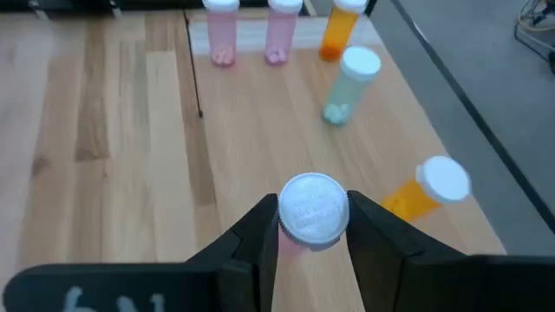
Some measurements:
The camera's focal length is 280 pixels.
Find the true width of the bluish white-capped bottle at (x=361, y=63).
2.2 cm

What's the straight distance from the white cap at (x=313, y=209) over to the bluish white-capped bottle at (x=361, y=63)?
12.6 cm

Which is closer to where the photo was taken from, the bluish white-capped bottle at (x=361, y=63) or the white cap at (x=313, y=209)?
the white cap

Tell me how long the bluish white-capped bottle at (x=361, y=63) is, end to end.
6.4 cm

